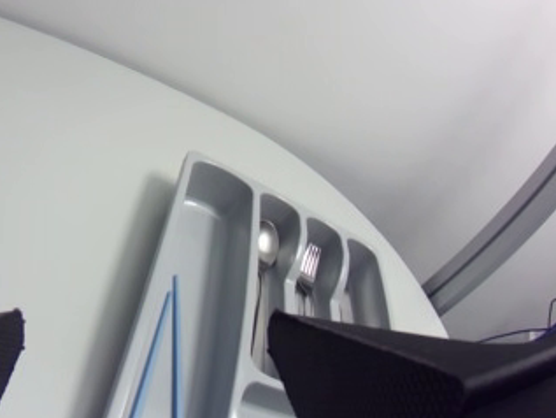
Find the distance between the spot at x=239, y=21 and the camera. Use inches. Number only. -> 24.6
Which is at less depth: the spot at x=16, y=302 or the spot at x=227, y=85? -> spot at x=16, y=302
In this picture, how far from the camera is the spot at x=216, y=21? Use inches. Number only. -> 24.4
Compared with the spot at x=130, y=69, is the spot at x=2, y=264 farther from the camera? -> No
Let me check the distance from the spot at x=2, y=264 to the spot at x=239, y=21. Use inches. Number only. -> 21.2
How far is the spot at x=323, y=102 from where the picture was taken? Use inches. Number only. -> 28.3
